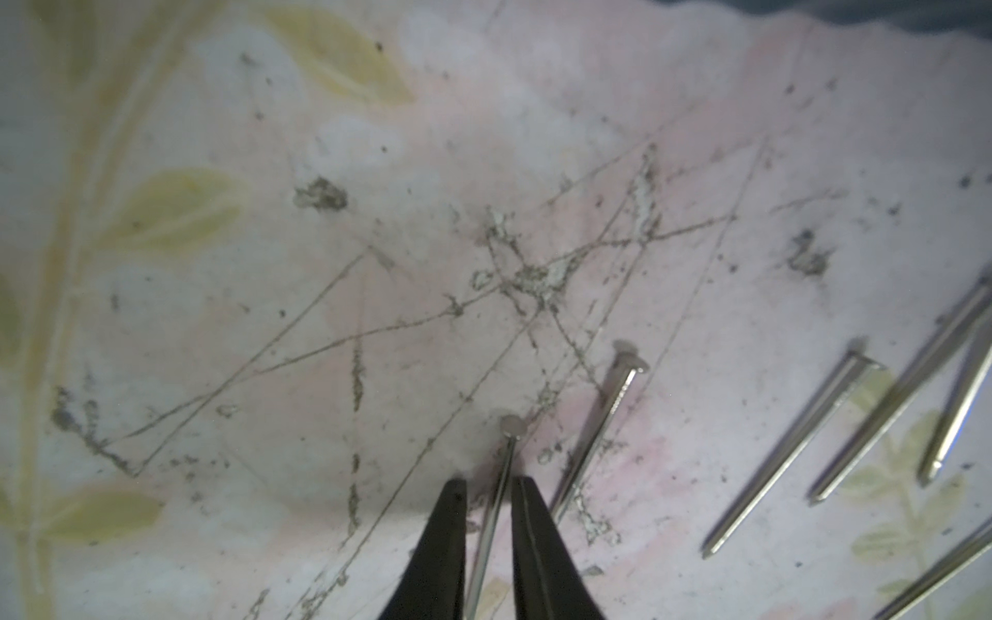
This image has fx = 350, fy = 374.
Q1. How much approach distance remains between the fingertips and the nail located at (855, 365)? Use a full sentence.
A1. The approach depth from the fingertips to the nail located at (855, 365) is about 15 millimeters.

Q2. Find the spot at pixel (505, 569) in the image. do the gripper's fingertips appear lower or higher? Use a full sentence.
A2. In the image, the gripper's fingertips appear higher than the spot at pixel (505, 569).

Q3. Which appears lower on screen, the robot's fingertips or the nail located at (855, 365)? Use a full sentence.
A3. The robot's fingertips are lower in the photo.

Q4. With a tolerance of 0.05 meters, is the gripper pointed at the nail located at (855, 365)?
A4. no

